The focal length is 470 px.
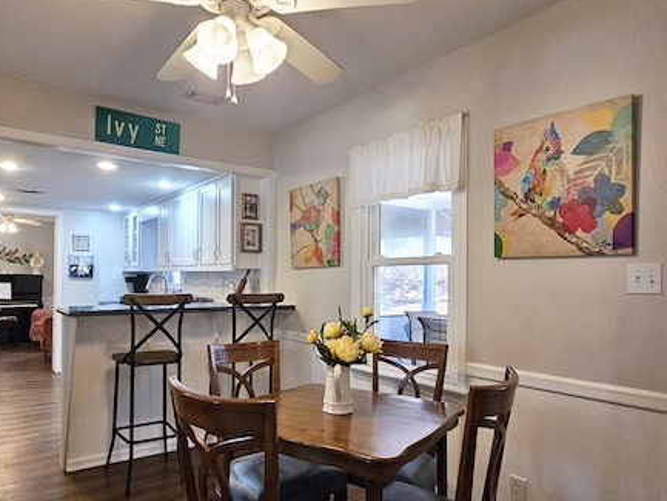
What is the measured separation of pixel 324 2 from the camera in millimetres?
1579

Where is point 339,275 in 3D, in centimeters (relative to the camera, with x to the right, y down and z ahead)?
(3, 17, 328)

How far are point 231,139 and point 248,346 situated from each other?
6.70 feet

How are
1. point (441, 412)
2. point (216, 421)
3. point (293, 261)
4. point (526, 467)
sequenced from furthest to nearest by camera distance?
point (293, 261), point (526, 467), point (441, 412), point (216, 421)

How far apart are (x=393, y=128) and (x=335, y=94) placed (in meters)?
0.52

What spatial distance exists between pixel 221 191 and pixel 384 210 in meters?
2.01

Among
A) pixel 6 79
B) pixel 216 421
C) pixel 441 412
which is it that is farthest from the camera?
pixel 6 79

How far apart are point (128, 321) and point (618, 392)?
9.26 ft

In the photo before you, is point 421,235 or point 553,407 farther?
point 421,235

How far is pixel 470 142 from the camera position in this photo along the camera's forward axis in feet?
8.23

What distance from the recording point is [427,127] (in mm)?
2666

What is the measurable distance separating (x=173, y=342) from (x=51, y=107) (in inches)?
67.2

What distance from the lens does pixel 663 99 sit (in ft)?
6.15

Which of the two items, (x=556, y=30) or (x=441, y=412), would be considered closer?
(x=441, y=412)

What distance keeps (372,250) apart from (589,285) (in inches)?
51.8

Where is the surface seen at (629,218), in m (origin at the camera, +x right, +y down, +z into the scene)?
(1.13, -0.12, 1.92)

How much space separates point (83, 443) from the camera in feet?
9.76

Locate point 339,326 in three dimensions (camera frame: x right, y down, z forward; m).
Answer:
(0.02, 0.29, 1.77)

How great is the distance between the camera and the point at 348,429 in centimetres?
156

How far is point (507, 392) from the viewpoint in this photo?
141cm

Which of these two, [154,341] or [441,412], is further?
[154,341]

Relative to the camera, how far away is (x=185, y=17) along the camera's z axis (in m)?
2.17

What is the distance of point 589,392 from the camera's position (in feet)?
6.54
